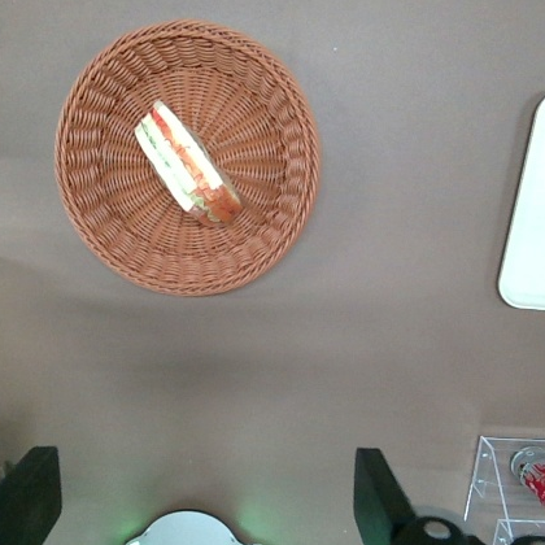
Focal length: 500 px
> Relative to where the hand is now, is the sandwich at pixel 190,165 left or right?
Left
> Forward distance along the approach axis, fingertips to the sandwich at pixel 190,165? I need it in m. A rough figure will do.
0.37 metres
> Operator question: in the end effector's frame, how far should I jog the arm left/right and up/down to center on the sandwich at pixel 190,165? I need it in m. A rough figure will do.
Left by 0.04 metres and up by 0.12 metres
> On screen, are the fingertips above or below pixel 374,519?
Above
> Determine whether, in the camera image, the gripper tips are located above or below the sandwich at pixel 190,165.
Below
